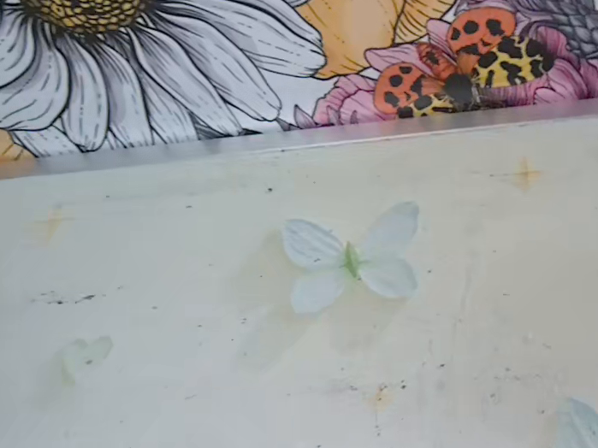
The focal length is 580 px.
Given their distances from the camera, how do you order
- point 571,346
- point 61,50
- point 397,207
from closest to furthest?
point 571,346 < point 397,207 < point 61,50

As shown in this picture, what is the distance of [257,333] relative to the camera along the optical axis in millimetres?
407

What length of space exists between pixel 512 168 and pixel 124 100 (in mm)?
332

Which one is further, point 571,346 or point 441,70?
point 441,70

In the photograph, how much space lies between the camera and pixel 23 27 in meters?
0.53

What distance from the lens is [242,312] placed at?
422mm

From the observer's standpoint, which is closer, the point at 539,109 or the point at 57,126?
the point at 539,109

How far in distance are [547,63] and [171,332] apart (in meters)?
0.35

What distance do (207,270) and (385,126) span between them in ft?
0.61

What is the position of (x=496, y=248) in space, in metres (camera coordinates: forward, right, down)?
(0.386, 0.138, 0.016)

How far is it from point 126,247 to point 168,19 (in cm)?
16.3

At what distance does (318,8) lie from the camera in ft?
1.53

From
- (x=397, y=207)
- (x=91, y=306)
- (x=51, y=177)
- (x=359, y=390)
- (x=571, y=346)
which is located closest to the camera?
(x=571, y=346)

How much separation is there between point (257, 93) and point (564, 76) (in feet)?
0.86

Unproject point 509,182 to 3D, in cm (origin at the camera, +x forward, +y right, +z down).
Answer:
(41.8, 15.8, -3.0)

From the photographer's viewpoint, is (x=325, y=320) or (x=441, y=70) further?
(x=441, y=70)

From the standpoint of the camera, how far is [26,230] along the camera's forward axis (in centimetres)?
54.1

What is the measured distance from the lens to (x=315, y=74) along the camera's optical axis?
0.51 metres

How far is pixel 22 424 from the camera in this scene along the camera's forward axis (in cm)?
42.3

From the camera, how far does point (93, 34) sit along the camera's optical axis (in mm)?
521

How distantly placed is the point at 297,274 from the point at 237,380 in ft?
0.26

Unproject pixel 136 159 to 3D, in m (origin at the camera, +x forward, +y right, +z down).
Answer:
(0.577, -0.130, -0.048)

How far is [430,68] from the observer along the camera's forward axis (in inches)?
19.00
